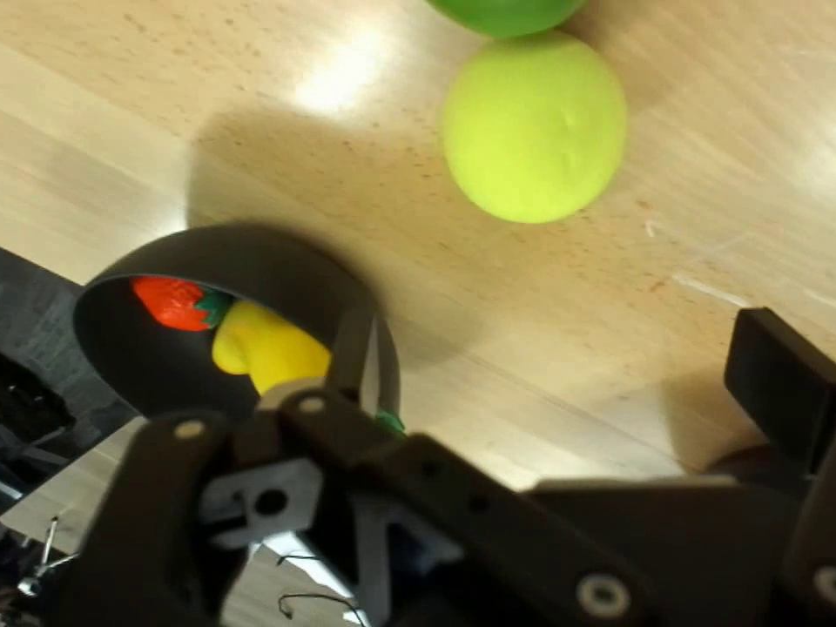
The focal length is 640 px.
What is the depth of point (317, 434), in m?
0.10
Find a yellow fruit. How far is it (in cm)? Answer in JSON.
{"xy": [535, 131], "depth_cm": 19.4}
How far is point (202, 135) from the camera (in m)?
0.29
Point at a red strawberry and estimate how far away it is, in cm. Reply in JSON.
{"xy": [175, 304], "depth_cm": 31.8}
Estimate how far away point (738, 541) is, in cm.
8.3
